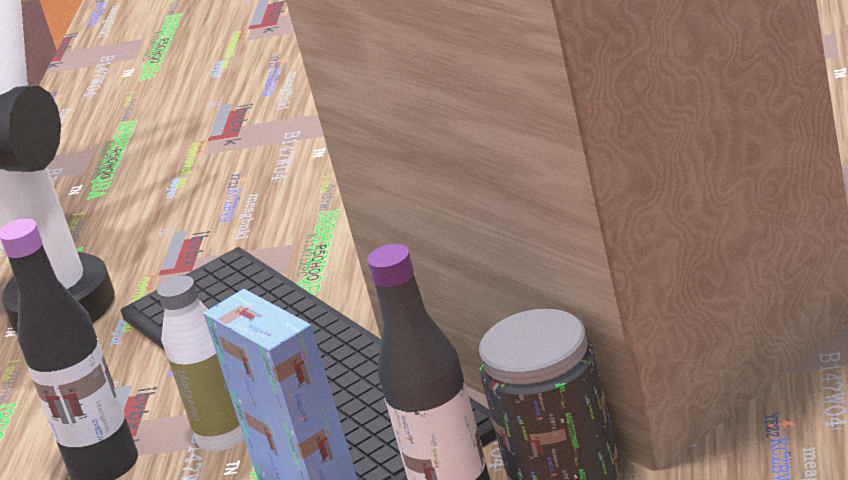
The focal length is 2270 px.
Comparing pixel (747, 330) with pixel (314, 215), the object at greater depth is pixel (314, 215).
The z-distance from the camera to the bottle at (67, 364) is 5.9 feet.
The distance from the camera to the jar at (547, 398) comes out to 5.4 feet.
